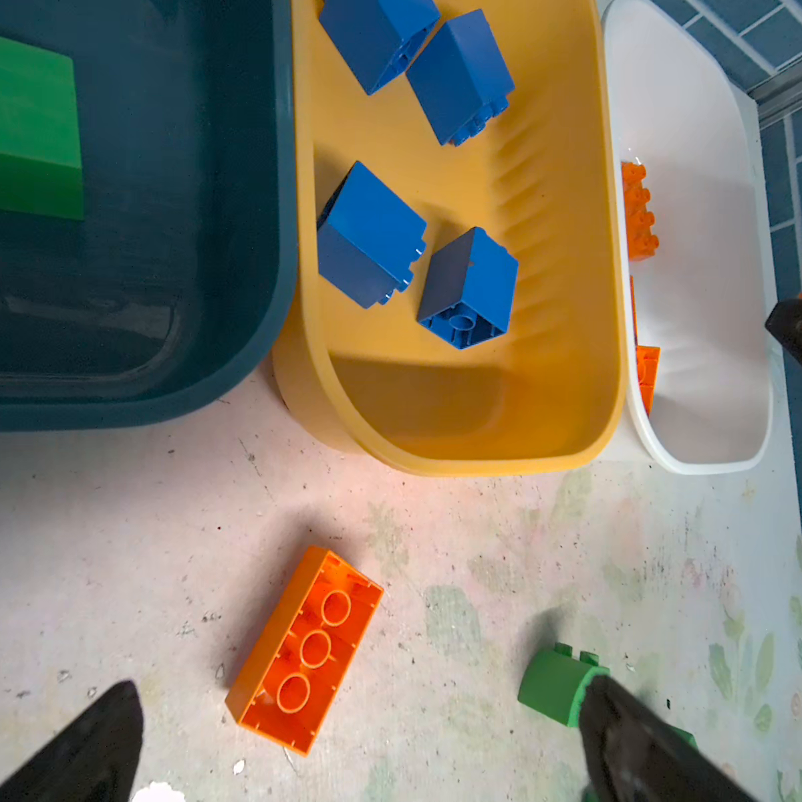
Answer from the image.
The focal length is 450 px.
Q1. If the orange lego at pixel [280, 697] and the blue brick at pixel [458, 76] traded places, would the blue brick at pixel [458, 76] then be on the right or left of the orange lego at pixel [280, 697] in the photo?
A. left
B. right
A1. A. left

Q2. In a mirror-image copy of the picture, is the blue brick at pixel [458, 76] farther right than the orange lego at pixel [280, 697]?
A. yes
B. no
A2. B. no

